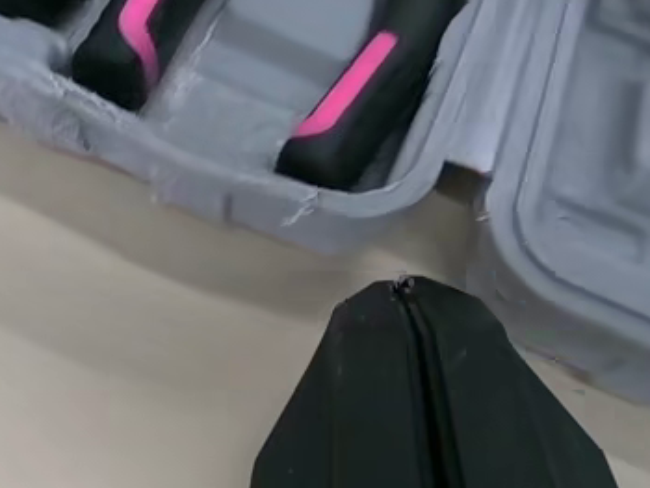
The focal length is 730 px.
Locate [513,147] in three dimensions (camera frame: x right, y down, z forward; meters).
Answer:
(0.030, -0.015, 0.115)

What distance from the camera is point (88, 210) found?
117 millimetres

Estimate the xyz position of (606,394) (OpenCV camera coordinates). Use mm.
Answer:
(46, 24, 117)

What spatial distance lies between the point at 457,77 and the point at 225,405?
6.5cm

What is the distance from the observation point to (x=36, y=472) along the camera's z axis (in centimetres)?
9.6

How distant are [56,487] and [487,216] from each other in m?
0.070

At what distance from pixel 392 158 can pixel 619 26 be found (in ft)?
0.236

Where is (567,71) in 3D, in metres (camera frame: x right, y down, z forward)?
(0.043, -0.031, 0.127)

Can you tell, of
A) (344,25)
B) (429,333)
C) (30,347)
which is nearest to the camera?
(429,333)

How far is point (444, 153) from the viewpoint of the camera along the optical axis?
0.370 ft

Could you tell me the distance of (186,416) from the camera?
0.338 feet

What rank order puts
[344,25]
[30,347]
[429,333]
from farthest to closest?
1. [344,25]
2. [30,347]
3. [429,333]

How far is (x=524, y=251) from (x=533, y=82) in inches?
1.37

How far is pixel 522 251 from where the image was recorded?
10.6 centimetres

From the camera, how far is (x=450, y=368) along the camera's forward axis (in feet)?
0.233

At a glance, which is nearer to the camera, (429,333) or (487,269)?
(429,333)

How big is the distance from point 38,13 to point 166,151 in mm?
41

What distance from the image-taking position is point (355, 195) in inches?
4.18

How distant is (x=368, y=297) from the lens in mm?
90

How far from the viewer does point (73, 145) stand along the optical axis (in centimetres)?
11.3

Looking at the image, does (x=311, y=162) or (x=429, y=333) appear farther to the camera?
(x=311, y=162)

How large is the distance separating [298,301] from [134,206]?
3.1 cm

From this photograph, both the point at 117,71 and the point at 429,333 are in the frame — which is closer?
the point at 429,333
